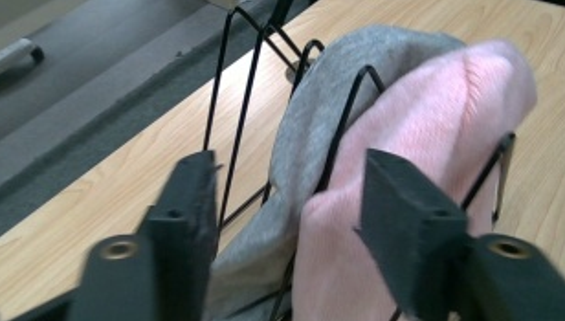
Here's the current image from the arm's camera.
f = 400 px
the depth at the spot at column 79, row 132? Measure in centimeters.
Looks like 128.2 cm.
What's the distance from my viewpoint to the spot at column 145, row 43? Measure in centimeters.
Its depth is about 156.2 cm.
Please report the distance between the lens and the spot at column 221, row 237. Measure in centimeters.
I'd say 32.7 cm.
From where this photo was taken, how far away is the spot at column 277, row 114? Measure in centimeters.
It's about 41.2 cm away.
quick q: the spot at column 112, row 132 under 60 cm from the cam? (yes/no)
No.
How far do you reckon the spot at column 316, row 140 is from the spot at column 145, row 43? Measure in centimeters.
My estimate is 157.0 cm.
